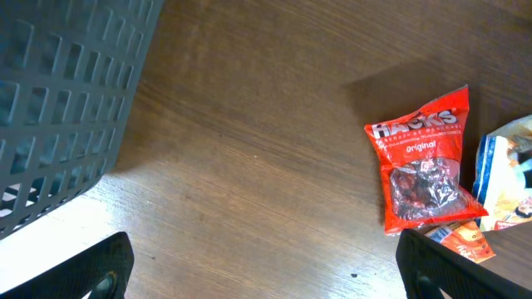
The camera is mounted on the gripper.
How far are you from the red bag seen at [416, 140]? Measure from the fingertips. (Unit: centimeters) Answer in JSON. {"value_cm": 26.7}
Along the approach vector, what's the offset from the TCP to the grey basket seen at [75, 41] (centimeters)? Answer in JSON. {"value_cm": 14.0}
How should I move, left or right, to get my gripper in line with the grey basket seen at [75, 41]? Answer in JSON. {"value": "left"}
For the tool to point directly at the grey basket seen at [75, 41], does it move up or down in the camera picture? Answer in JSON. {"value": "up"}
